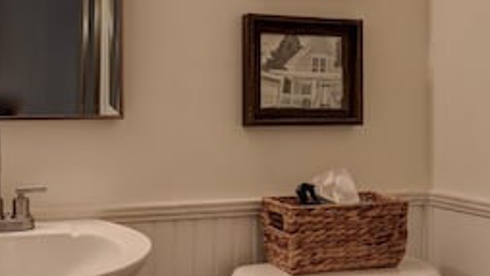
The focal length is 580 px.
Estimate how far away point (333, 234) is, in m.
1.39
